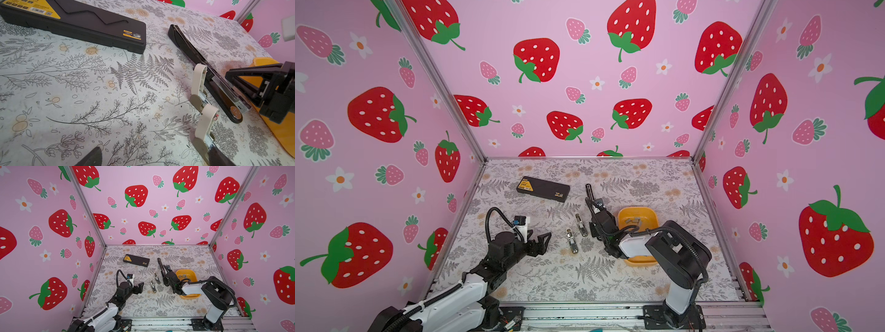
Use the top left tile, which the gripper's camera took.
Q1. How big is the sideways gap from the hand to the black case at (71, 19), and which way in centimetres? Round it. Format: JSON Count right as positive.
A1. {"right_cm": -16}

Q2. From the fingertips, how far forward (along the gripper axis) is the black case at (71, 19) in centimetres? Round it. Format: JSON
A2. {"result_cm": 19}

